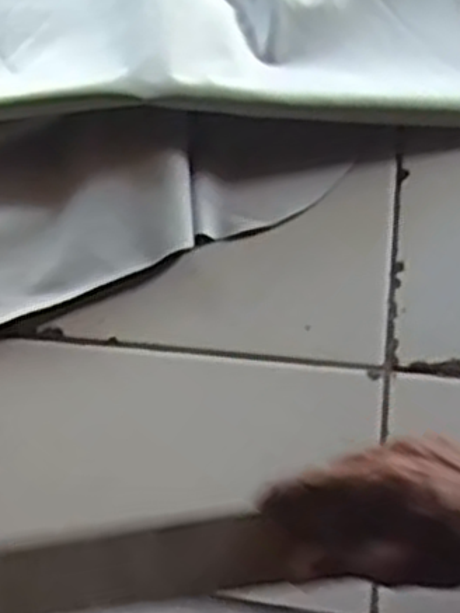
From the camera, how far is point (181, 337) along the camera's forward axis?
0.740m

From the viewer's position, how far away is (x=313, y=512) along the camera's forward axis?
0.585 m

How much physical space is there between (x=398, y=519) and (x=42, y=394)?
281 mm

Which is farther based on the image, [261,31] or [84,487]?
[261,31]

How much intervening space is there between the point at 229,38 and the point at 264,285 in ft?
0.762

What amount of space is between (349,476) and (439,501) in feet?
0.173

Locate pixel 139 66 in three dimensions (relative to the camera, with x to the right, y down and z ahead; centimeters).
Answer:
(-7.3, -19.4, 79.1)

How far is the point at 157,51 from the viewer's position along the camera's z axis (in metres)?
0.793

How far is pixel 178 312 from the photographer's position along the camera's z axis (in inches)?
29.49

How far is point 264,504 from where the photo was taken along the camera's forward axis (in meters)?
0.605

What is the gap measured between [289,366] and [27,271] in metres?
0.220

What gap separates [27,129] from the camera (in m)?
0.813

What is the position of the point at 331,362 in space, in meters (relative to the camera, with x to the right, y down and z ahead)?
(0.074, 0.040, 0.726)

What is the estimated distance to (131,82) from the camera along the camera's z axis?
788 mm

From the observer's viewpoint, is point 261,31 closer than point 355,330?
No

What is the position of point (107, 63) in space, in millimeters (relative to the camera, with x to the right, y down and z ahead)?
(-101, -200, 805)

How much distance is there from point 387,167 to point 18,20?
0.368m

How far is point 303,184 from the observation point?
806 mm

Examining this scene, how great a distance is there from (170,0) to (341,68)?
16.0 cm

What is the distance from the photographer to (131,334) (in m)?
0.747
